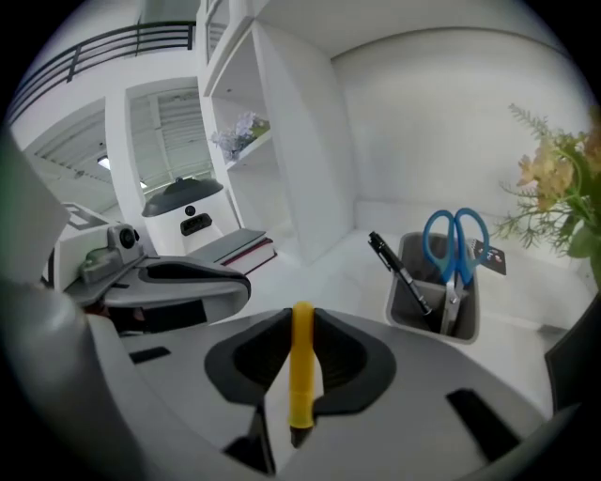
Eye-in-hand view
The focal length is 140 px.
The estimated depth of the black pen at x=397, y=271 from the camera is 12.4 cm.
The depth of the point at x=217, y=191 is 72.1 cm.
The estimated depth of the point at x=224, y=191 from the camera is 79.6 cm.
